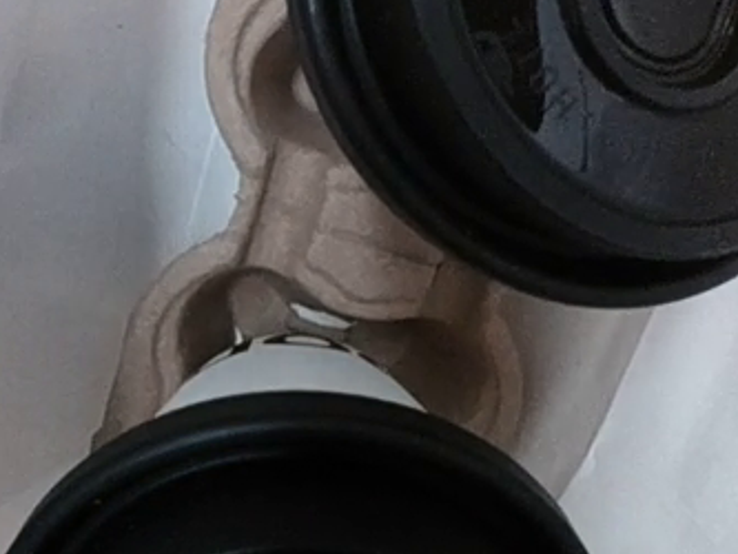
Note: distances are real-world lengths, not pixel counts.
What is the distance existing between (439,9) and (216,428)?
0.185ft

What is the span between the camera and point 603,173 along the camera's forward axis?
10.2cm

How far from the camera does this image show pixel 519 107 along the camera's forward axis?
9.8 cm

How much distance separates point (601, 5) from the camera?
0.322 feet

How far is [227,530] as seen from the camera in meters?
0.076

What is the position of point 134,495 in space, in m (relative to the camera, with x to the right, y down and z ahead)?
(-0.027, 0.026, 0.087)

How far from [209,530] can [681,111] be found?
83 mm

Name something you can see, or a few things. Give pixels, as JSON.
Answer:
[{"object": "pulp carrier", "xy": [315, 244]}]

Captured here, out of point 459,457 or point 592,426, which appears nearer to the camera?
point 459,457

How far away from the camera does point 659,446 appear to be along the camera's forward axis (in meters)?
0.210

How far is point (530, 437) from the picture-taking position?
0.214 metres

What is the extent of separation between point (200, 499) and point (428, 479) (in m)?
0.026

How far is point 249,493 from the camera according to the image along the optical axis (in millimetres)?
82

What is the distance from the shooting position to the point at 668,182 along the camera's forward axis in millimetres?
104

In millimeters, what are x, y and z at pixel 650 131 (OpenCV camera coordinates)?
(39, -20, 103)

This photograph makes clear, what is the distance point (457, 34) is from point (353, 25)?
0.014 m
